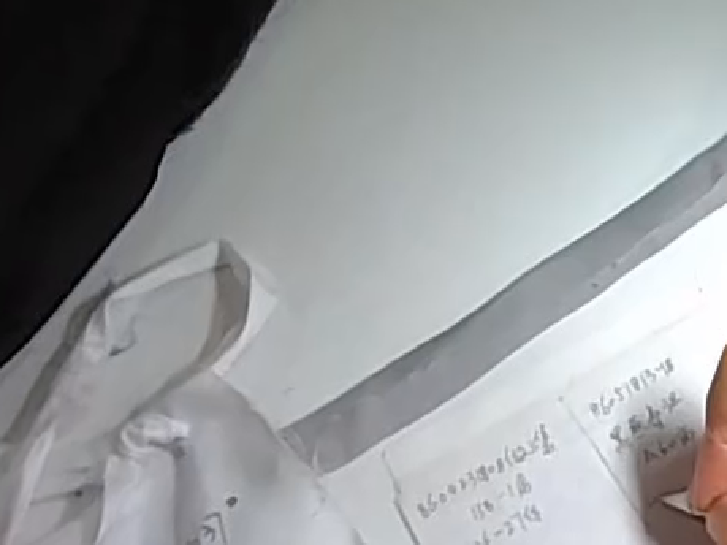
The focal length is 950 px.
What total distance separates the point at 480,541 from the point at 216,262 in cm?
11.9

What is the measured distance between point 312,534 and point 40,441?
0.083m

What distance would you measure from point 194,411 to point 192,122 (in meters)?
0.101

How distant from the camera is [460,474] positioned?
280 mm

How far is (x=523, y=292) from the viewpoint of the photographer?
300 millimetres

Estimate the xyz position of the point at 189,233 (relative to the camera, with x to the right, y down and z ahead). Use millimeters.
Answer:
(-55, -14, 324)

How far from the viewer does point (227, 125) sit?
0.335 m

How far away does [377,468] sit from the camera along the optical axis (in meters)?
0.283

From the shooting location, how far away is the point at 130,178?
12.73 inches

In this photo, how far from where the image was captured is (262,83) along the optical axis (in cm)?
34.1

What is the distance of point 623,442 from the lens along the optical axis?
0.276 m

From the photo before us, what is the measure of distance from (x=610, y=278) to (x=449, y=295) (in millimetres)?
52

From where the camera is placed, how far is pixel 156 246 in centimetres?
32.3

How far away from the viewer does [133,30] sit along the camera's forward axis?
32.2 cm

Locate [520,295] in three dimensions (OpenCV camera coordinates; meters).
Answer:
(0.051, 0.007, 0.300)

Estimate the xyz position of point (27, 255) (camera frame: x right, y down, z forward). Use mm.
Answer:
(-98, -7, 307)
